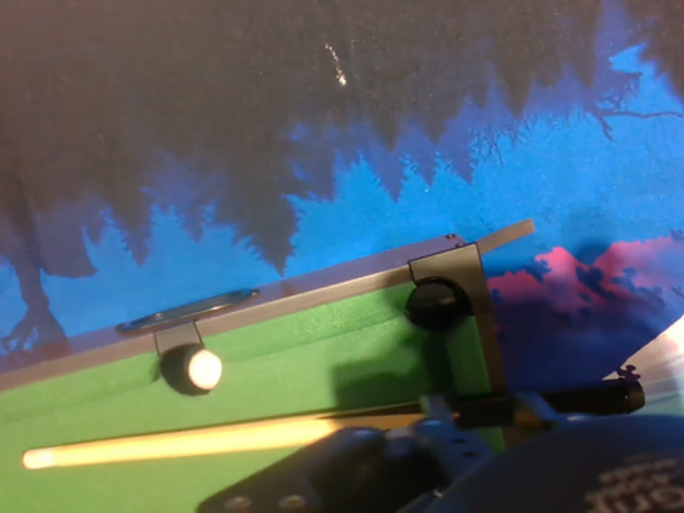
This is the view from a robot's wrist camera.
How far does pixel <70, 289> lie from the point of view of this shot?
Around 42.8cm
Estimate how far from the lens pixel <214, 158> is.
Around 41.4cm
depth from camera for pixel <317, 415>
Around 38.1cm
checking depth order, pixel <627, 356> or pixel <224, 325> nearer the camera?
Pixel <224, 325>
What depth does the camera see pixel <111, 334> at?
Around 39.7cm
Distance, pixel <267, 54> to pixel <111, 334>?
Around 19.6cm
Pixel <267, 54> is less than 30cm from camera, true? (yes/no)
No
